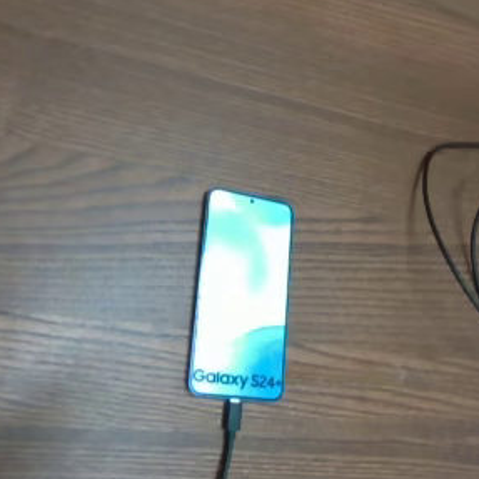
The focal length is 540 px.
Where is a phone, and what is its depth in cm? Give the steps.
Position in the image: (246, 246)
Endpoints: (234, 397), (250, 196)
Apparent span = √((250 - 234)² + (397 - 196)²) = 202 px
Physical span ≈ 15.6 cm
Depth = focal length × physical span / apparent span = 540 × 15.6 / 202 = 41.7 cm
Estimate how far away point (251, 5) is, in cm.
49.6
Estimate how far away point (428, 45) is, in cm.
57.2
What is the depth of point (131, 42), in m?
0.440
